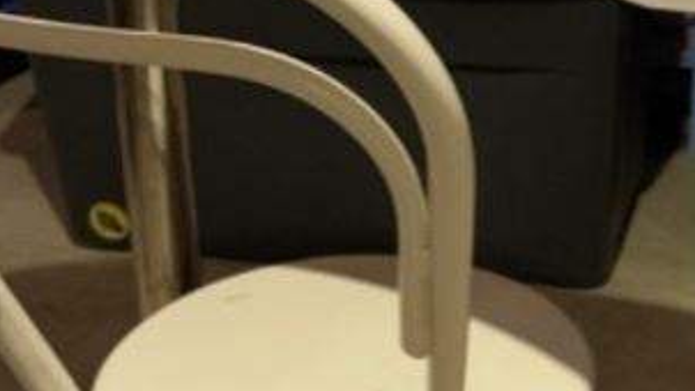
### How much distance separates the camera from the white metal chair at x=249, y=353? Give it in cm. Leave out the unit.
200.1

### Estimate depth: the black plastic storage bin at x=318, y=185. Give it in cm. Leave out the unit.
301.0

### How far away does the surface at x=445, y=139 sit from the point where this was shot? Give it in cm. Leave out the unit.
167.5

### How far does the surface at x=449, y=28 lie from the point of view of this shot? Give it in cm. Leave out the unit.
285.2

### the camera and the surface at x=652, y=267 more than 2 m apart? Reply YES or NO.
YES.

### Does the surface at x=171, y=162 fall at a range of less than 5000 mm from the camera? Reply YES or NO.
YES.

